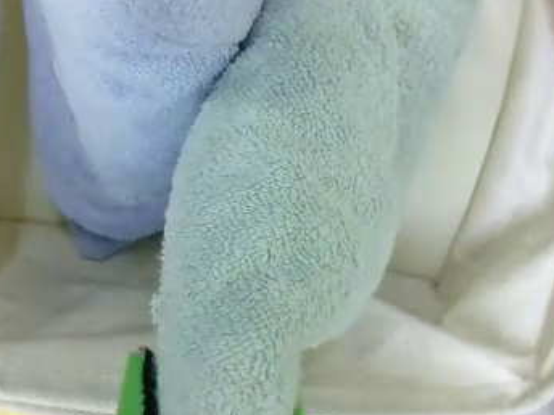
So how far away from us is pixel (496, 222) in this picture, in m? about 0.298 m
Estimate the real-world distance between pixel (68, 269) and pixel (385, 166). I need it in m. about 0.185 m
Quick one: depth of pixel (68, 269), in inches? about 10.7 in
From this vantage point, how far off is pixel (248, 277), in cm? about 11.8 cm
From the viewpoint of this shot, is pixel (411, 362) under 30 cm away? yes
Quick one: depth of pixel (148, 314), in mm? about 235 mm
